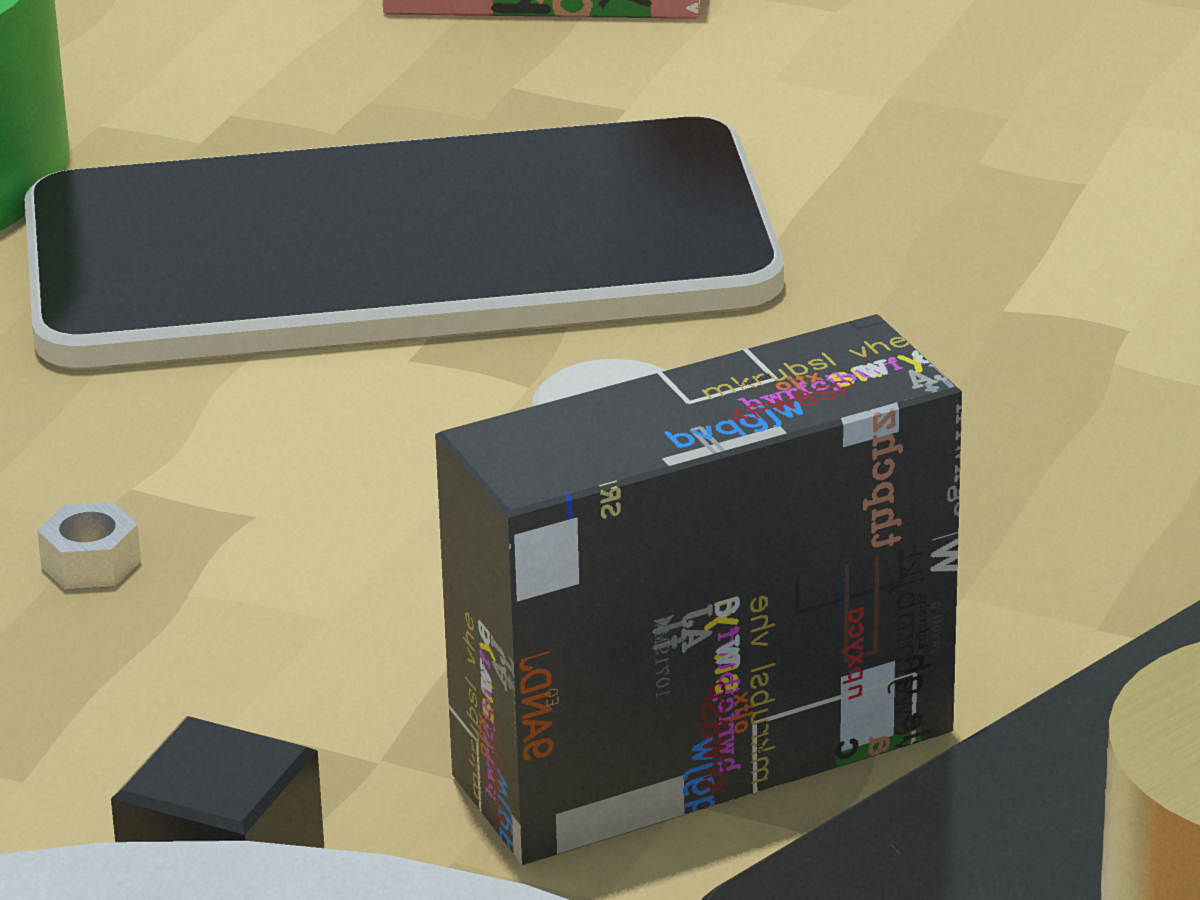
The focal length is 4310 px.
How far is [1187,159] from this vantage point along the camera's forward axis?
36.41 inches

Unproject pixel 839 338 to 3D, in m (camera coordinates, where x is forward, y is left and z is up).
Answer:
(0.725, -0.040, 0.019)

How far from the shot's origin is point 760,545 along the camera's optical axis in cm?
70.8

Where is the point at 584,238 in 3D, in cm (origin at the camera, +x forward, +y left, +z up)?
(88.4, 0.3, 4.3)

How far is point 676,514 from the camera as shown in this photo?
697 millimetres

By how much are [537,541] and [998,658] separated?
117 mm

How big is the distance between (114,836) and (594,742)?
3.16 inches

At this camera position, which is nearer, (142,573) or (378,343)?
(142,573)

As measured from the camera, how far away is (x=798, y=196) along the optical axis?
91.5 centimetres

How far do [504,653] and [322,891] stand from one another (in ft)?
0.165

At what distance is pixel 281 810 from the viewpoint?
2.297ft

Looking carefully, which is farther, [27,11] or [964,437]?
[27,11]

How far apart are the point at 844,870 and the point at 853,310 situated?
0.196m

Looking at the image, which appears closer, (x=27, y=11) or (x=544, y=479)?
(x=544, y=479)

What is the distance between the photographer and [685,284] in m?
0.869

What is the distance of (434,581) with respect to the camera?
2.600 feet

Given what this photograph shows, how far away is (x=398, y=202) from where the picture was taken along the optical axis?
899mm
